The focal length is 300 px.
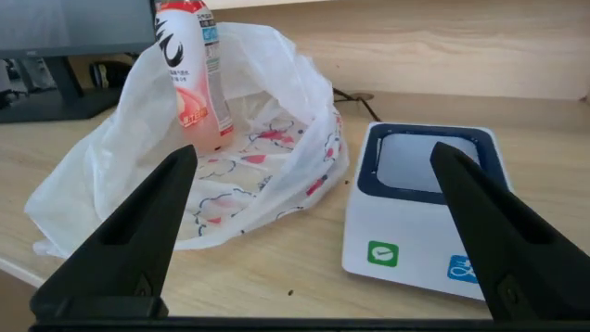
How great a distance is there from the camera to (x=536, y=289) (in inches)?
2.66

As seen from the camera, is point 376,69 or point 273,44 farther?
point 376,69

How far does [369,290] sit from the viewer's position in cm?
20.4

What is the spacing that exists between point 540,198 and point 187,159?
0.313 meters

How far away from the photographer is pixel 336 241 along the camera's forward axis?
24.4 cm

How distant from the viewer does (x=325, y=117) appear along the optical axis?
1.086 ft

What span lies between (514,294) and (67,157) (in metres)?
0.354

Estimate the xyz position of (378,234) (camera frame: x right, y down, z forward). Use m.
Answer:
(0.052, 0.043, 0.192)

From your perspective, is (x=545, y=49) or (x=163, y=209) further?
(x=545, y=49)

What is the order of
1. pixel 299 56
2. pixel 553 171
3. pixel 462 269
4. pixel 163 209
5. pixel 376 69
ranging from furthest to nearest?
pixel 376 69, pixel 299 56, pixel 553 171, pixel 462 269, pixel 163 209

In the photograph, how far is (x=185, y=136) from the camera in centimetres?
39.3

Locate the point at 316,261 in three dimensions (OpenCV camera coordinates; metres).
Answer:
(0.016, 0.072, 0.230)

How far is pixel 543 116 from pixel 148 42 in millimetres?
657

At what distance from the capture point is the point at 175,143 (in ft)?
1.336

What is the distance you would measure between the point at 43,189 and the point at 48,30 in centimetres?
51.7

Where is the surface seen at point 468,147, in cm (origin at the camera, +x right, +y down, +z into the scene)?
(13.0, -1.4, 22.7)

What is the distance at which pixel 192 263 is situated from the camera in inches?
9.34

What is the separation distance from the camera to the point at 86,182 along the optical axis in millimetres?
282

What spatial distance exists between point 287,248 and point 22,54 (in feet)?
2.376

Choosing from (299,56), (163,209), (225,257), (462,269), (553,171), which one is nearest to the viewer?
(163,209)

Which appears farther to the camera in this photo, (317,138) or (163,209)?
(317,138)

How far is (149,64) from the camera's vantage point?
38.7 cm

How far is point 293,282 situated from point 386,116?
0.329m
